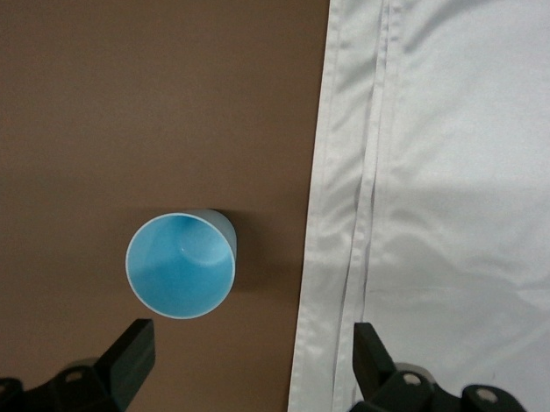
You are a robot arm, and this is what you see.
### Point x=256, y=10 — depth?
The range from the camera to point x=256, y=10 is 28.5 cm.

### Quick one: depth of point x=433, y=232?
The camera is separated from point x=433, y=232 by 30.7 cm.

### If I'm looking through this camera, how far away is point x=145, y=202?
From where the picture was taken, point x=145, y=202 is about 31.1 cm away.

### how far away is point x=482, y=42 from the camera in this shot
The camera depth at point x=482, y=42 is 28.4 cm.

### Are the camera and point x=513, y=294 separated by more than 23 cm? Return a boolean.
True

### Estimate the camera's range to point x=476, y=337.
The camera is separated from point x=476, y=337 by 32.1 cm.

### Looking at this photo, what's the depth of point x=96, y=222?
Looking through the camera, point x=96, y=222 is about 31.5 cm away.

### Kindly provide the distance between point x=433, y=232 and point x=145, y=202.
Straight-line distance, point x=433, y=232 to point x=145, y=202: 26.5 cm.

